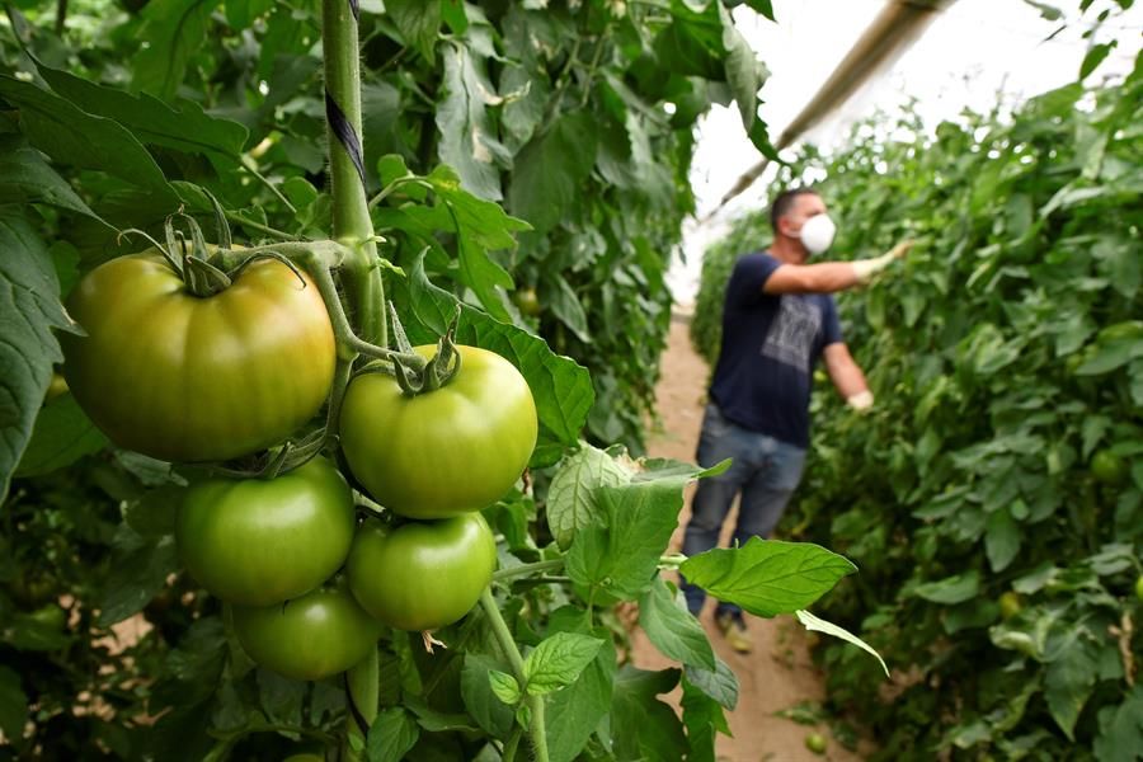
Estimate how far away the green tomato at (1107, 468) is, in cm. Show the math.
Edges: (1089, 466), (1124, 466)
True size ≈ 8.8 cm
Apparent size = 1124 − 1089 = 35 px
Focal length ≈ 720 px
Distance from the camera = focal length × true size ÷ apparent size = 720 × 8.8 ÷ 35 = 181.0 cm
